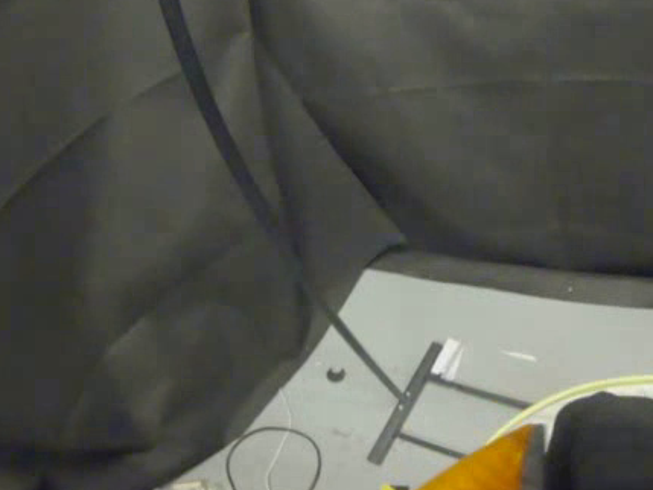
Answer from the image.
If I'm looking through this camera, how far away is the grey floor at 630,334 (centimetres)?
Somewhere near 77.6 cm.

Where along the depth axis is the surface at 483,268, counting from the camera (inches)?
Somewhere near 40.0 in.

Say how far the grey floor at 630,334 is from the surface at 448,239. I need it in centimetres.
Looks like 44.7 cm.

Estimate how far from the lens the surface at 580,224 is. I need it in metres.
Depth: 0.818 m.

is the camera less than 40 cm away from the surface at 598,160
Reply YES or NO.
NO

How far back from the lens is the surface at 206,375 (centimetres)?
The depth is 87.4 cm.

